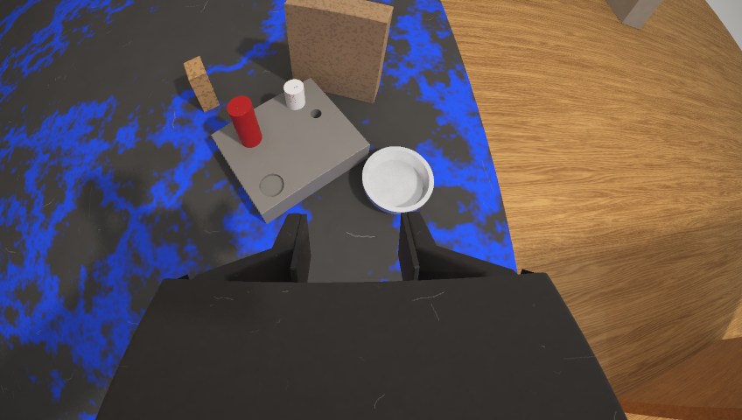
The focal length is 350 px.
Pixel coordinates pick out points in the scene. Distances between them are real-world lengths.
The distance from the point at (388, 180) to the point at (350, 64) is 11 cm.
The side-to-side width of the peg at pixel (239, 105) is 2 cm.
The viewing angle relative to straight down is 21°.
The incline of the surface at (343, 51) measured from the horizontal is 90°.
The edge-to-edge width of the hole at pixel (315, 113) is 1 cm.
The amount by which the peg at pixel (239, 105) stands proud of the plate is 5 cm.
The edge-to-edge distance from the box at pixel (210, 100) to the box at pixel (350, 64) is 8 cm.
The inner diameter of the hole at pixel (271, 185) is 2 cm.
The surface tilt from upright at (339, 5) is 90°.
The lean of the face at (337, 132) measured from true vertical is 90°.
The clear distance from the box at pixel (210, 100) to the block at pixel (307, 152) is 5 cm.
